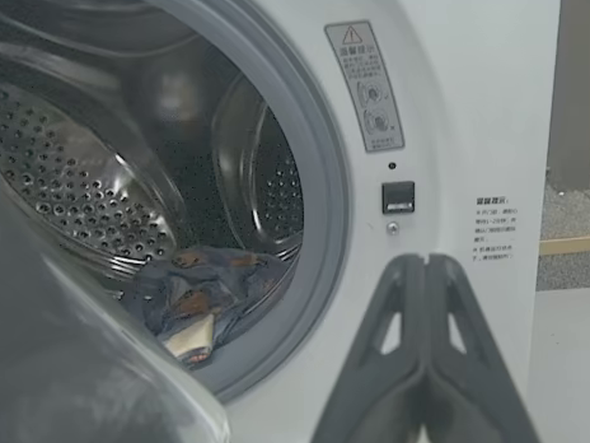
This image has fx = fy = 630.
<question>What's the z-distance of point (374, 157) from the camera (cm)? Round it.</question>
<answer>40 centimetres from the camera.</answer>
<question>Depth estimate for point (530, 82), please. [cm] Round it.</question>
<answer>About 36 centimetres from the camera.</answer>
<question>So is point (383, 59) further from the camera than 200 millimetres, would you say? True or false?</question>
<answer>true</answer>
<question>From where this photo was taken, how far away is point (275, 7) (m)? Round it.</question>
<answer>Depth: 0.36 metres.</answer>
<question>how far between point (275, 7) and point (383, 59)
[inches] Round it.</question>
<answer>My estimate is 3 inches.</answer>
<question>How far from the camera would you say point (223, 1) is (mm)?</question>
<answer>It's 356 millimetres away.</answer>
